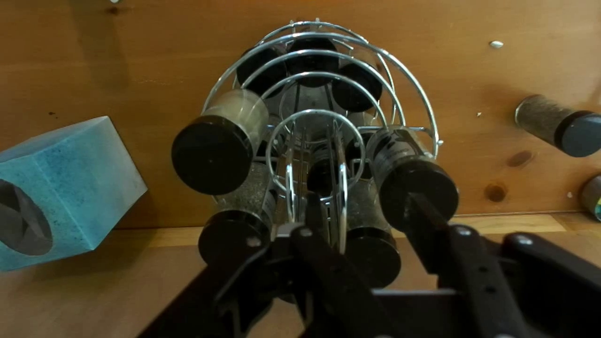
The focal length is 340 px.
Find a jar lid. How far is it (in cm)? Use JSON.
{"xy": [211, 149], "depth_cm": 18.6}
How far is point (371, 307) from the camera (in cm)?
7.9
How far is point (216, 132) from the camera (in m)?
0.184
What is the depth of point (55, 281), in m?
0.393
